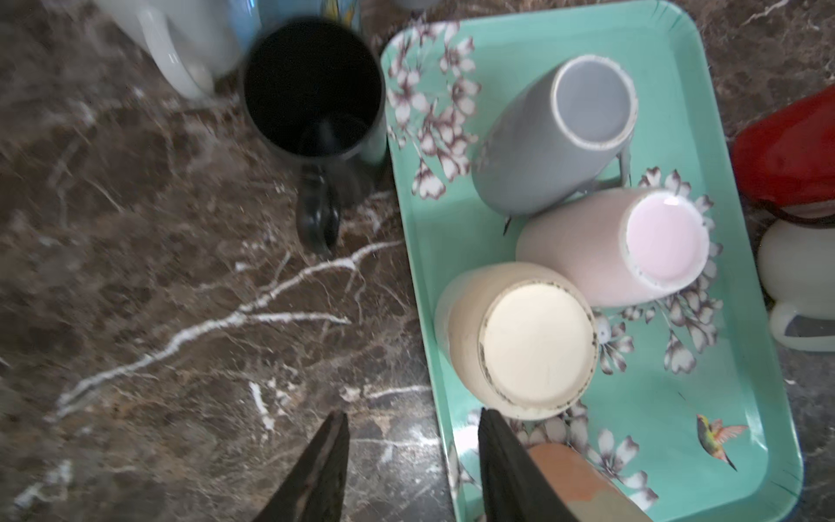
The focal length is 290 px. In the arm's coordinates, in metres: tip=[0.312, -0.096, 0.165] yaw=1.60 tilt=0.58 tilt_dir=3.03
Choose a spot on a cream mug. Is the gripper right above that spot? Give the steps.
Cream mug: pixel (534, 338)
Spot straight below the gripper: (397, 344)
Error right in the picture ~ 0.072 m
Error up in the picture ~ 0.017 m
Picture right, in the arm's axes = (cos(yaw), sin(yaw)) = (cos(1.60), sin(1.60)) = (-0.029, 1.000)
Picture up, in the arm's axes = (-sin(yaw), cos(yaw)) = (-1.000, -0.029)
Move = error right * picture right + error up * picture up = 0.072 * (-0.029, 1.000) + 0.017 * (-1.000, -0.029) = (-0.019, 0.072) m
New position = tip + move = (0.312, -0.096) + (-0.019, 0.072) = (0.293, -0.024) m
Distance to move = sqrt((-0.019)**2 + 0.072**2) = 0.074 m
Lined up (within 0.02 m)? 0.074 >= 0.02, so no
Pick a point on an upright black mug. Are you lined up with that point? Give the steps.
Upright black mug: pixel (311, 85)
Spot straight below the gripper: (397, 344)
Error right in the picture ~ -0.065 m
Error up in the picture ~ 0.183 m
Picture right, in the arm's axes = (cos(yaw), sin(yaw)) = (cos(1.60), sin(1.60)) = (-0.029, 1.000)
Picture up, in the arm's axes = (-sin(yaw), cos(yaw)) = (-1.000, -0.029)
Move = error right * picture right + error up * picture up = -0.065 * (-0.029, 1.000) + 0.183 * (-1.000, -0.029) = (-0.181, -0.070) m
New position = tip + move = (0.312, -0.096) + (-0.181, -0.070) = (0.131, -0.166) m
Distance to move = sqrt((-0.181)**2 + (-0.070)**2) = 0.194 m
Lined up (within 0.02 m)? 0.194 >= 0.02, so no
